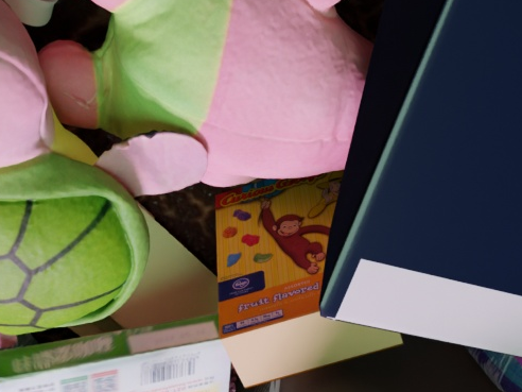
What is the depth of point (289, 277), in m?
0.532
